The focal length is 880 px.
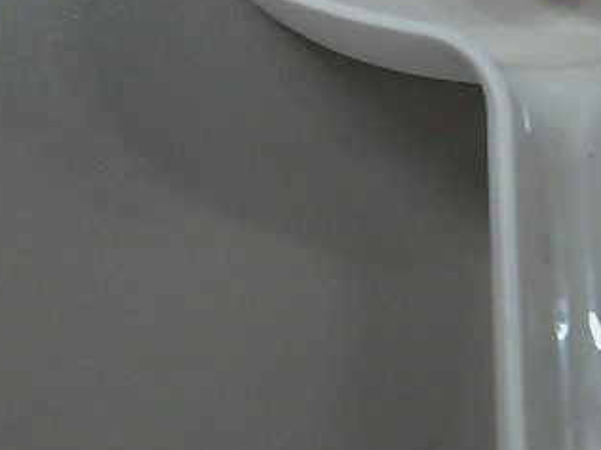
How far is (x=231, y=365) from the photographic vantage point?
0.766ft

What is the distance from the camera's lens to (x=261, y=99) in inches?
9.45

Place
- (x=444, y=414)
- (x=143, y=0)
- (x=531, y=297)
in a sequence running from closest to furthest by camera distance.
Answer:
(x=531, y=297), (x=444, y=414), (x=143, y=0)

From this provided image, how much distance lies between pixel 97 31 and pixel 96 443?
0.359 ft

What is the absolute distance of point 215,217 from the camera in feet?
0.782

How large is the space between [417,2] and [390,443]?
115 millimetres

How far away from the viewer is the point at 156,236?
24.0 centimetres

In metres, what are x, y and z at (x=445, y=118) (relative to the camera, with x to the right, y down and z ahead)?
(0.039, -0.028, 0.232)

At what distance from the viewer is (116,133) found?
0.803ft

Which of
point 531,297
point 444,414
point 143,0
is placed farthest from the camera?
point 143,0

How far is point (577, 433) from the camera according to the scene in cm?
18.2

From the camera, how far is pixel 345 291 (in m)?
0.231

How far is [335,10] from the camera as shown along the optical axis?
186 millimetres

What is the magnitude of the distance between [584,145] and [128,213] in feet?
0.398

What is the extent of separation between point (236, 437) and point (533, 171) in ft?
0.335

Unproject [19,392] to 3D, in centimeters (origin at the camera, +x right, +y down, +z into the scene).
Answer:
(-7.1, 4.2, 24.0)

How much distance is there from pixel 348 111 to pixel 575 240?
0.077 m

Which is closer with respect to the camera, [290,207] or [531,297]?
[531,297]

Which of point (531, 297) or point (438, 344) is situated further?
point (438, 344)

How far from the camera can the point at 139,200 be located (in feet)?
0.793

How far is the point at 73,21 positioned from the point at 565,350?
159 mm

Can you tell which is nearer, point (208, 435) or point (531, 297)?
point (531, 297)

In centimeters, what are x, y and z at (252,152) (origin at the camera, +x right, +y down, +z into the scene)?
(-1.3, -1.9, 23.9)
